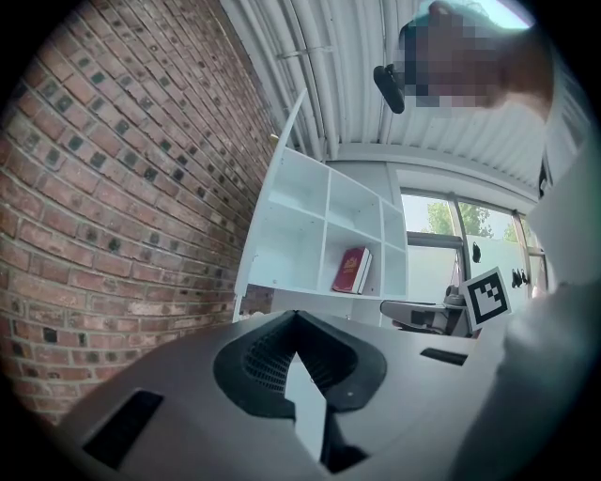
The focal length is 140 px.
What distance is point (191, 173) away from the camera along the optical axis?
43.9cm

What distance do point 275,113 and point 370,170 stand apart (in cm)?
114.5

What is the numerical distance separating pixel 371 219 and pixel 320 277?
1.945ft

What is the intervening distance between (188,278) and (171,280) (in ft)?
0.242

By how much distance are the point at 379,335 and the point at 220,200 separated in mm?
724

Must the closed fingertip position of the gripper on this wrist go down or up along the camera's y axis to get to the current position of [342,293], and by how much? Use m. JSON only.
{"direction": "down", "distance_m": 0.179}

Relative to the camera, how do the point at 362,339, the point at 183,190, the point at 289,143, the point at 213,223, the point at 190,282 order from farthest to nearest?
1. the point at 289,143
2. the point at 213,223
3. the point at 190,282
4. the point at 183,190
5. the point at 362,339

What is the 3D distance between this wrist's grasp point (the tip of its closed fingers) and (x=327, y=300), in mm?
1097

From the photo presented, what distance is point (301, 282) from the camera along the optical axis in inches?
21.88

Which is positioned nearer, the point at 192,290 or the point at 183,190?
the point at 183,190

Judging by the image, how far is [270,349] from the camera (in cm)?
7.3

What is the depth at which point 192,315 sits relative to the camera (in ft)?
1.555

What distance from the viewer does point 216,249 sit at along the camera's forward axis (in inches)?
24.08

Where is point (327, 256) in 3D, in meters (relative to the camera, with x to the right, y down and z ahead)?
(0.175, 0.099, 0.865)

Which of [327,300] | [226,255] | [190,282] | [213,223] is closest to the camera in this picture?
[190,282]

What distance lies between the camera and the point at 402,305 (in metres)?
0.173

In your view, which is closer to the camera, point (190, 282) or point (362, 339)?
point (362, 339)

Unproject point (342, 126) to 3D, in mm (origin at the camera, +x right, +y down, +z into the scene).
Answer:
(475, -1252, 1278)

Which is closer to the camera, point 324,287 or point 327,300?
point 324,287

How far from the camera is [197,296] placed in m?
0.509

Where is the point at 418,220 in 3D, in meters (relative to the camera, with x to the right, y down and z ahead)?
(1.474, -0.246, 1.444)

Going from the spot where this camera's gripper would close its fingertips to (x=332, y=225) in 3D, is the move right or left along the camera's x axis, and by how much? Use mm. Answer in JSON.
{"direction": "right", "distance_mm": 153}

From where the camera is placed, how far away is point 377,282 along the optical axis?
70.7 centimetres

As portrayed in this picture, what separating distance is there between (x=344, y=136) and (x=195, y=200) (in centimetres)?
168.7

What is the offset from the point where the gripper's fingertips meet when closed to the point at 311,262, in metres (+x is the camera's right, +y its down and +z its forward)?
(0.043, 0.040, 0.473)

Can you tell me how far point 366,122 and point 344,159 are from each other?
482 mm

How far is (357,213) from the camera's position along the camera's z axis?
1.011 meters
